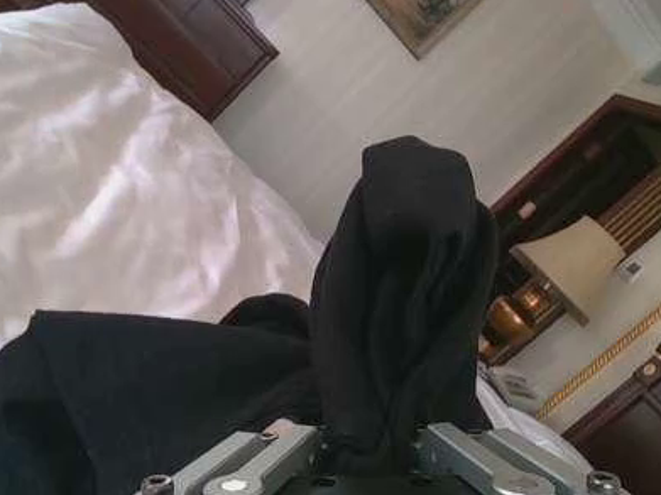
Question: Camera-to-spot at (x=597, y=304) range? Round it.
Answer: Approximately 2.7 m

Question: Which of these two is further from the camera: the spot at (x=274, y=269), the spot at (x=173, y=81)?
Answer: The spot at (x=173, y=81)

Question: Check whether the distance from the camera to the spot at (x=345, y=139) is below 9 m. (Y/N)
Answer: Y

